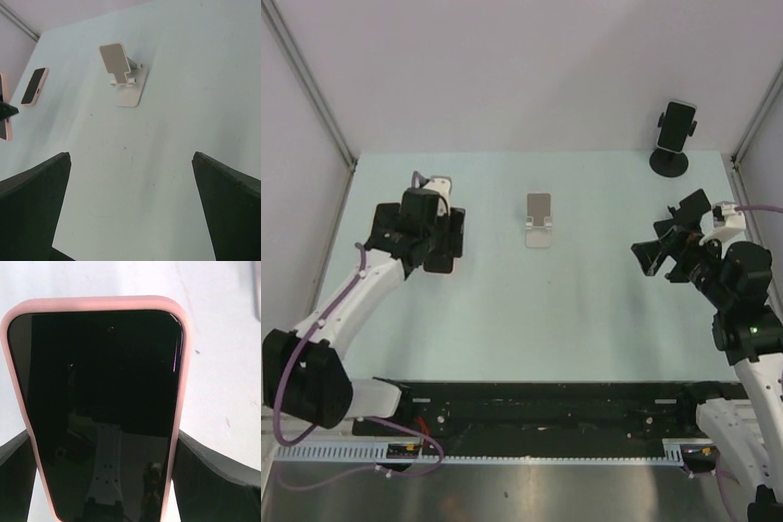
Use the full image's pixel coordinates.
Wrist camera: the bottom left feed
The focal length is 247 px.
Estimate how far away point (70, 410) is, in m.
0.109
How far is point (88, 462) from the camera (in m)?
0.124
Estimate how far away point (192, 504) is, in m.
0.103
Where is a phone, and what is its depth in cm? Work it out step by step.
Position in the image: (96, 402)
Opposite edges: (21, 413), (181, 413)
Size in pixels = 181 - 21 = 160 px
Actual size ≈ 7.2 cm
Depth = focal length × actual size / size in pixels = 247 × 7.2 / 160 = 11.1 cm
